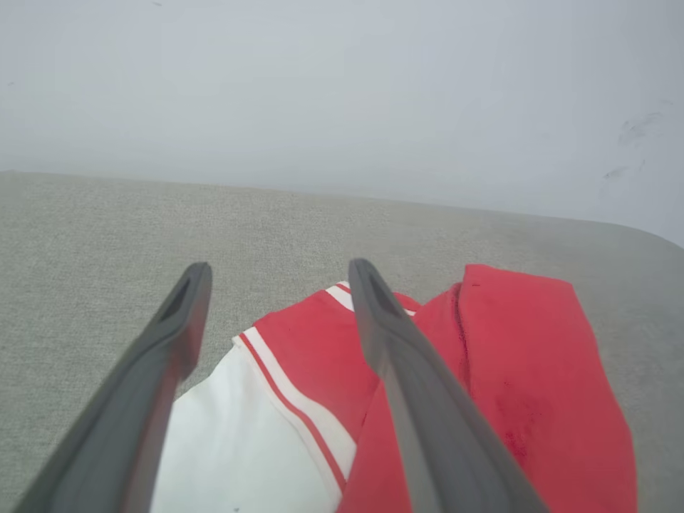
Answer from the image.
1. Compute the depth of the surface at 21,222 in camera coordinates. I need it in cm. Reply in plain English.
The range from the camera to the surface at 21,222 is 26.5 centimetres.
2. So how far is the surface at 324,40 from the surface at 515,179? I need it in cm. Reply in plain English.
distance from the surface at 324,40 to the surface at 515,179 is roughly 44.7 centimetres
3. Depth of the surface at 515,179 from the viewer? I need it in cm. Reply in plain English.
The range from the camera to the surface at 515,179 is 70.0 centimetres.
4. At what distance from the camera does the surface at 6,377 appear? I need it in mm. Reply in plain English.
From the viewpoint of this photo, the surface at 6,377 is 170 millimetres away.
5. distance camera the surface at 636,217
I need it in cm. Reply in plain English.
In camera coordinates, the surface at 636,217 has a depth of 84.8 centimetres.
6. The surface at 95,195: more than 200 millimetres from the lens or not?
yes
